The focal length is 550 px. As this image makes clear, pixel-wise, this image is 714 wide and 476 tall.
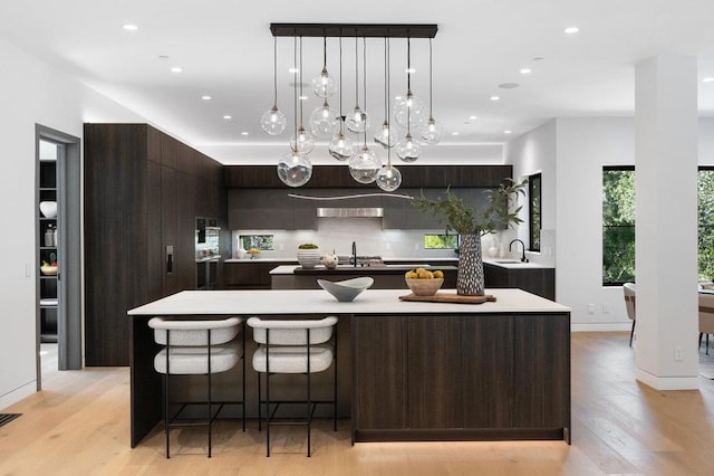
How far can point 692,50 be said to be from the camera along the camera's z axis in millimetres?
4754

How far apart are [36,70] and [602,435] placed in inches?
212

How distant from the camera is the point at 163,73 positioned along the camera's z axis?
529cm

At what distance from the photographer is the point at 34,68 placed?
4824 mm

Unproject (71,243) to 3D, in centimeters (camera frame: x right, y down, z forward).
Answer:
(-283, 5, 548)

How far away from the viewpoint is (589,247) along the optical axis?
7.42 meters

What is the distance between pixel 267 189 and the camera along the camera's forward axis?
30.4 feet

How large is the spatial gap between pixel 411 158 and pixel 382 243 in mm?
5166

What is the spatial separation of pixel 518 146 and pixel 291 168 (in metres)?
5.82

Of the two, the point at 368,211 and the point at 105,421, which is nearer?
the point at 105,421

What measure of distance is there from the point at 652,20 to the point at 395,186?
89.9 inches

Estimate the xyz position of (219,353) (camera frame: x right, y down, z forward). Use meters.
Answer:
(-0.87, 0.73, 3.49)

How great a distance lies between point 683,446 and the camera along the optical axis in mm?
3531

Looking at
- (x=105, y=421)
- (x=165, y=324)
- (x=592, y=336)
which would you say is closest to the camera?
(x=165, y=324)

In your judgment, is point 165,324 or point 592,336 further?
point 592,336

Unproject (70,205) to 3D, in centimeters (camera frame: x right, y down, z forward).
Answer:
(-285, -33, 549)

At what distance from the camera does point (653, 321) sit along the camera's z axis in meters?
4.91

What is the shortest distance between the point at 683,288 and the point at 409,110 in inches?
116

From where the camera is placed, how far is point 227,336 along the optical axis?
11.3 feet

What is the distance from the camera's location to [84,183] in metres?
5.61

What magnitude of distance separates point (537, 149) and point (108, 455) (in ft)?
22.3

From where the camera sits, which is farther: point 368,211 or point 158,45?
point 368,211

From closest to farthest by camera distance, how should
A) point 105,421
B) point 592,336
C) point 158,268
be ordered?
point 105,421 → point 158,268 → point 592,336
